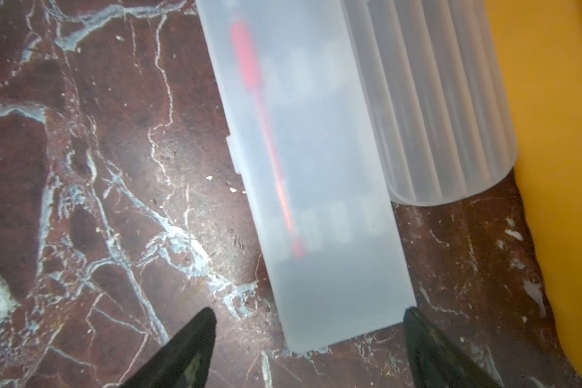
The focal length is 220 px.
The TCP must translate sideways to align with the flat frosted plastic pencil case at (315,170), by 3mm to the right.
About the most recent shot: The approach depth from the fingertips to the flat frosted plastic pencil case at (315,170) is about 45mm.
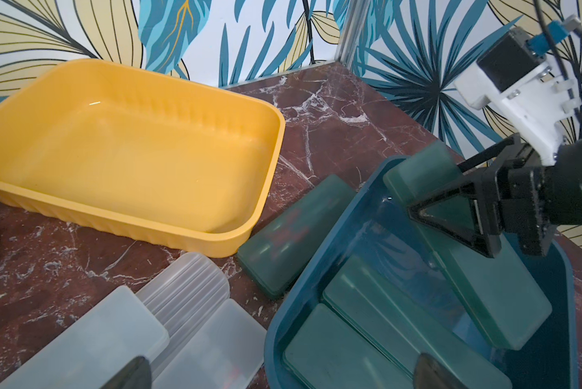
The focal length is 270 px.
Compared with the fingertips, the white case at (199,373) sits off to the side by 76mm to the left.
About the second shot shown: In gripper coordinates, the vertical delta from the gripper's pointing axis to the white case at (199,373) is 156mm down.
